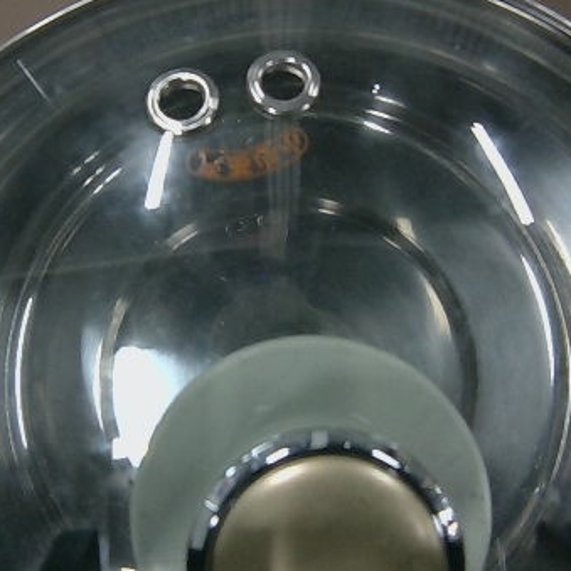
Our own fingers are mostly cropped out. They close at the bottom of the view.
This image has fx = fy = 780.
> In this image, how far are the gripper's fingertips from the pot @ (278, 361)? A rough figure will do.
About 4cm
